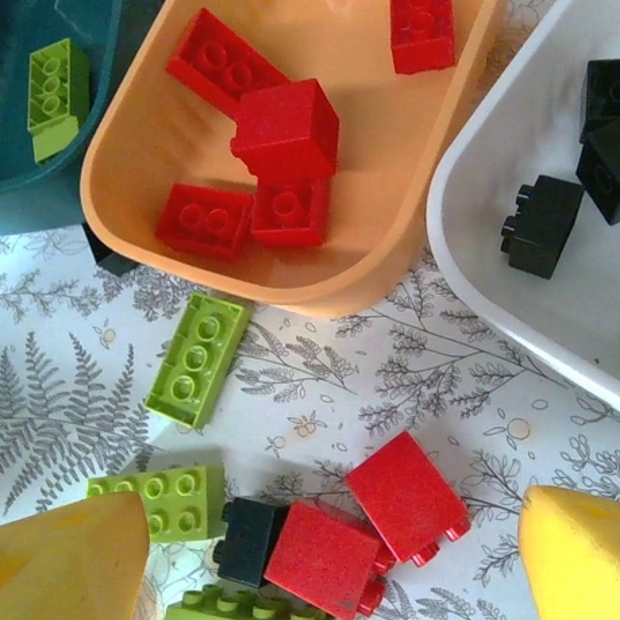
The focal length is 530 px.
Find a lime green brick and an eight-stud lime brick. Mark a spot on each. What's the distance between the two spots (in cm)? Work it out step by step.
Lime green brick: at (183, 499), depth ~ 23.6 cm
Eight-stud lime brick: at (207, 613), depth ~ 20.7 cm
Difference across the image ~ 4.0 cm
Depth difference = 23.6 - 20.7 = 2.9 cm
Straight-line distance = sqrt(difference across the image**2 + depth difference**2) = sqrt(4.0**2 + 2.9**2) = 4.9 cm
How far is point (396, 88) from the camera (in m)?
0.287
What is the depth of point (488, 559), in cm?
21.3
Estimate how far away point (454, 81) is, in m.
0.207
